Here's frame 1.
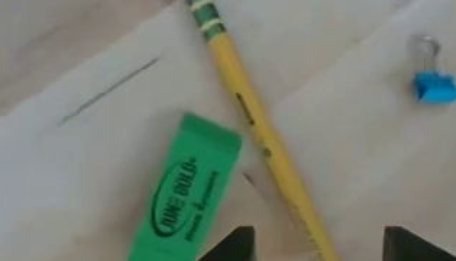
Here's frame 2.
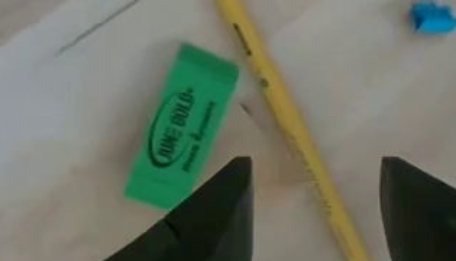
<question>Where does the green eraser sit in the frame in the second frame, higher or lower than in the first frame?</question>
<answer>higher</answer>
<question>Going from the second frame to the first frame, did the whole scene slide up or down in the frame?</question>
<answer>down</answer>
